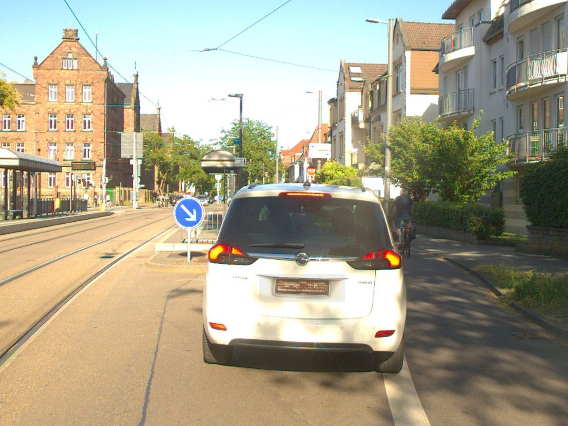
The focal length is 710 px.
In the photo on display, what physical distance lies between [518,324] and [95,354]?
5.44 metres

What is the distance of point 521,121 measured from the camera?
30.3 metres

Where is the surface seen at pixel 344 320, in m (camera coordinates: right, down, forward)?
(0.49, 0.83, 5.82)

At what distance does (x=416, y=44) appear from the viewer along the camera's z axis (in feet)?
165

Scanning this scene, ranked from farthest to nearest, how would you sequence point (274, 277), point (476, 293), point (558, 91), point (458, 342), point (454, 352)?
1. point (558, 91)
2. point (476, 293)
3. point (458, 342)
4. point (454, 352)
5. point (274, 277)

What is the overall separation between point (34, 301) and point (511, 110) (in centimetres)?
2520

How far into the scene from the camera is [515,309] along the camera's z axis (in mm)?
10648

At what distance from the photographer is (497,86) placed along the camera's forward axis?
33727 mm

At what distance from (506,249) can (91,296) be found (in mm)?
13041

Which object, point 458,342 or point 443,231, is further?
point 443,231

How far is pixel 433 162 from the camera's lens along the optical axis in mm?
30166

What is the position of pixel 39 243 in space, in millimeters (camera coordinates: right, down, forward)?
(-7713, 927, 22417)

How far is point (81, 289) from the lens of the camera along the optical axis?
465 inches

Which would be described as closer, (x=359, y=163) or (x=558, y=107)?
(x=558, y=107)

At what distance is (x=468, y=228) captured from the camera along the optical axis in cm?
2429

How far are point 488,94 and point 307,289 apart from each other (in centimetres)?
3094

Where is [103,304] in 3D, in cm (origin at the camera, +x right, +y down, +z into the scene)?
(-257, 123, 1013)

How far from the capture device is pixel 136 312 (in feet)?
30.6

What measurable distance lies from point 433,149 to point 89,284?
68.6 ft

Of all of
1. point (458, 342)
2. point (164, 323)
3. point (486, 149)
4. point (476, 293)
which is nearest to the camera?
point (458, 342)

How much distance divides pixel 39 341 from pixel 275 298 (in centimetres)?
308

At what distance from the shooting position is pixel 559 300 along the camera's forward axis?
10.2 metres

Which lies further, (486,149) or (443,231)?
(486,149)
